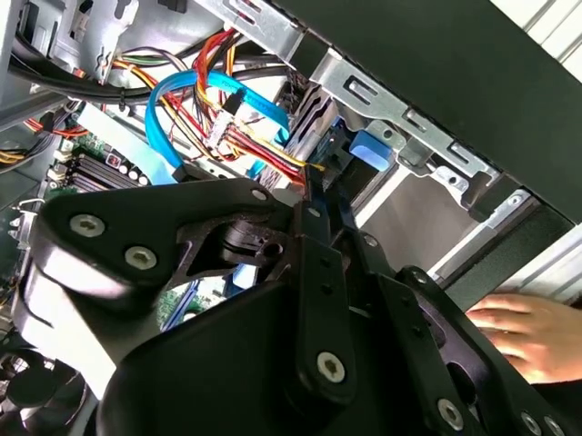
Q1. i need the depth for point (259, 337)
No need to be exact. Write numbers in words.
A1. Seven centimetres

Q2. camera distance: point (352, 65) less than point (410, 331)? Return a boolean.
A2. False

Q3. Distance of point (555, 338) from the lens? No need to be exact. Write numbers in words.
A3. Thirty-six centimetres

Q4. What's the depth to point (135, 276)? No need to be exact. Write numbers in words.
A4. Seven centimetres

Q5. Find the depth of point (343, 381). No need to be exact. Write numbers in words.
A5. Six centimetres

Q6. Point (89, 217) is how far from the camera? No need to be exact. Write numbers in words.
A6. Seven centimetres

